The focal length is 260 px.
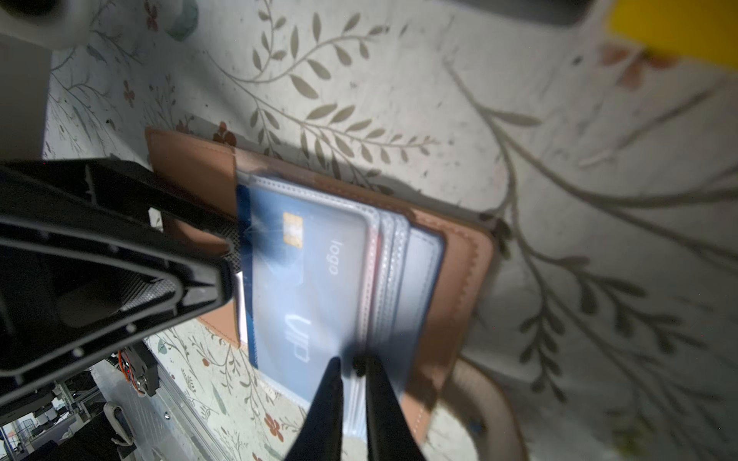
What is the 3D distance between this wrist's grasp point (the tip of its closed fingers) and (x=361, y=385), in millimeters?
7

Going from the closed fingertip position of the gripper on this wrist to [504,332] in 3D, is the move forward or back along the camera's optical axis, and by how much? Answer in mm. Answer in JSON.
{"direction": "back", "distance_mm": 23}

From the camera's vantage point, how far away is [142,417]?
423mm

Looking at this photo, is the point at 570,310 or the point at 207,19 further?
the point at 207,19

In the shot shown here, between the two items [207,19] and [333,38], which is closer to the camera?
[333,38]

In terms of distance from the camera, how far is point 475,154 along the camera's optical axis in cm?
6.4

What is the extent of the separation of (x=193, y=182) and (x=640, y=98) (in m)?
0.15

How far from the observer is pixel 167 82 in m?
0.13

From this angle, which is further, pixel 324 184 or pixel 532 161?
pixel 324 184

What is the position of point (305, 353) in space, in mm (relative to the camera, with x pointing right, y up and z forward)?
(-22, -51, 110)

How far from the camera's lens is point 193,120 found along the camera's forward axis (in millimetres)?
124

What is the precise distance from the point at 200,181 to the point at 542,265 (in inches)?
5.32

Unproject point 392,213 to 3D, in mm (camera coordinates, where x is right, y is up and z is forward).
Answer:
(10, 4, 76)

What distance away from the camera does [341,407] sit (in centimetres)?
8.4

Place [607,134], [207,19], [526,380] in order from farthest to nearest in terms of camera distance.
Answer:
[207,19] → [526,380] → [607,134]

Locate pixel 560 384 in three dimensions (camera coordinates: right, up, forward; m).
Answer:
(0.054, -0.039, 0.068)

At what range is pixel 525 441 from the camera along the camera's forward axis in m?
0.08

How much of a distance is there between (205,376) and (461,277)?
23.3 centimetres

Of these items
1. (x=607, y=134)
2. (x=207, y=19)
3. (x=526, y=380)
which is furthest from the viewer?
(x=207, y=19)

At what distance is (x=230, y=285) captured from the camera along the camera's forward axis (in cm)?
11.3

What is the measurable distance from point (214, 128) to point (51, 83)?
24.2cm

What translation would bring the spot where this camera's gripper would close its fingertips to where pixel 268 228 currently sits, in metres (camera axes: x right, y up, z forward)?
(-0.036, 0.050, 0.007)

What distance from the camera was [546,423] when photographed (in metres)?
0.07

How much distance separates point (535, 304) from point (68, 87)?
0.33 m

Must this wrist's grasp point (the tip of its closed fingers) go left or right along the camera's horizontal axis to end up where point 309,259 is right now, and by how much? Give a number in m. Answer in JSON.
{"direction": "left", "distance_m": 0.018}

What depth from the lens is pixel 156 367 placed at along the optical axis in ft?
0.98

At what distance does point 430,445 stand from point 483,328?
57 mm
